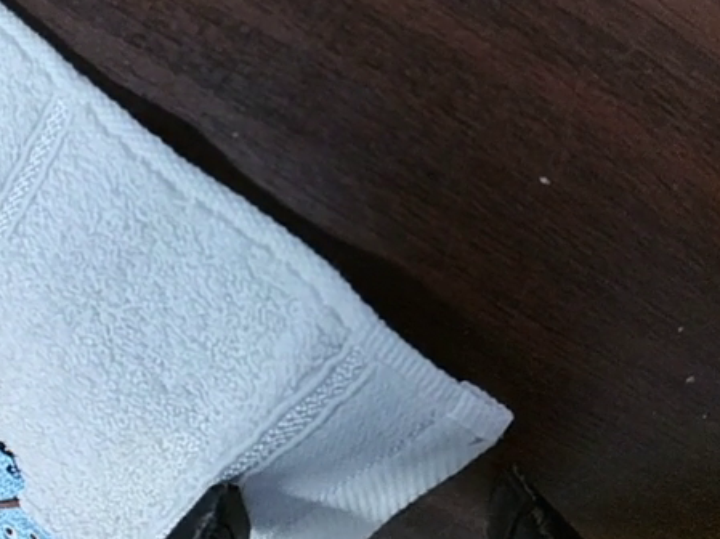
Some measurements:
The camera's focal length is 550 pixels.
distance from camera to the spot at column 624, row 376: 0.086 metres
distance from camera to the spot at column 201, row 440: 0.099 metres
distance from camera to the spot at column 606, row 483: 0.094 metres
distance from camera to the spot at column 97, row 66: 0.083 metres
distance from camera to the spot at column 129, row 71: 0.083 metres
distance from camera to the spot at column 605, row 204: 0.078 metres
